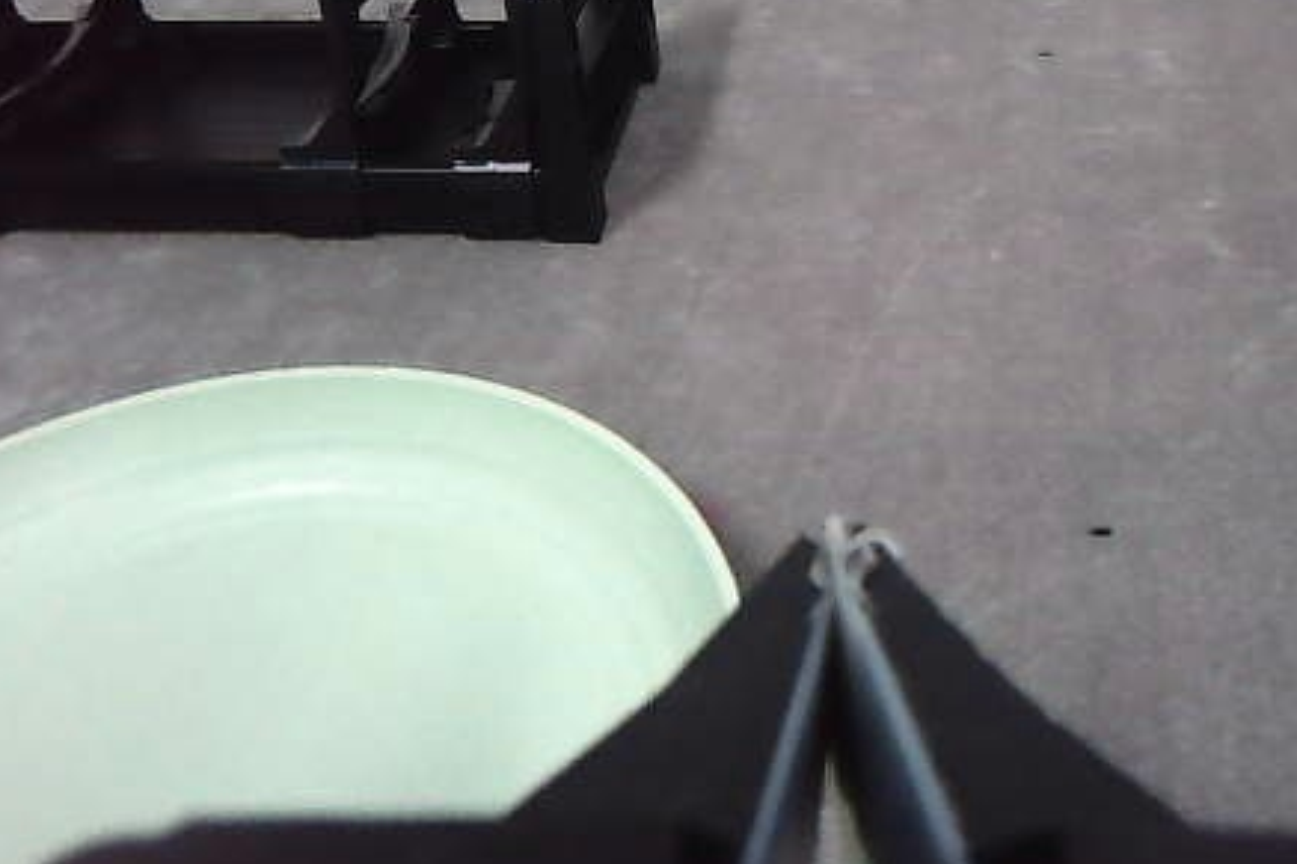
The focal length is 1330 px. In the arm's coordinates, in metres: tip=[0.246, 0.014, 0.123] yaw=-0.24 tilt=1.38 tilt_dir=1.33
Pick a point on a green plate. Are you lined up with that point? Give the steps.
Green plate: at (345, 592)
Where the gripper would land if it went straight down: below the picture
Error right in the picture ~ -0.105 m
Error up in the picture ~ 0.107 m
Picture right, in the arm's axes = (cos(yaw), sin(yaw)) = (cos(-0.24), sin(-0.24)) = (0.971, -0.238)
Picture up, in the arm's axes = (-sin(yaw), cos(yaw)) = (0.238, 0.971)
Move = error right * picture right + error up * picture up = -0.105 * (0.971, -0.238) + 0.107 * (0.238, 0.971) = (-0.076, 0.129) m
Goal = tip + move = (0.246, 0.014) + (-0.076, 0.129) = (0.170, 0.143) m
Length of the move = sqrt((-0.076)**2 + 0.129**2) = 0.150 m
Lined up (within 0.02 m)? 0.150 >= 0.02, so no
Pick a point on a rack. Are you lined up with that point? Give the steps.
Rack: at (414, 120)
Where the gripper would land if it went straight down: below the picture
Error right in the picture ~ -0.141 m
Error up in the picture ~ 0.303 m
Picture right, in the arm's axes = (cos(yaw), sin(yaw)) = (cos(-0.24), sin(-0.24)) = (0.971, -0.238)
Picture up, in the arm's axes = (-sin(yaw), cos(yaw)) = (0.238, 0.971)
Move = error right * picture right + error up * picture up = -0.141 * (0.971, -0.238) + 0.303 * (0.238, 0.971) = (-0.065, 0.328) m
Goal = tip + move = (0.246, 0.014) + (-0.065, 0.328) = (0.181, 0.342) m
Length of the move = sqrt((-0.065)**2 + 0.328**2) = 0.334 m
Lined up (within 0.02 m)? 0.334 >= 0.02, so no
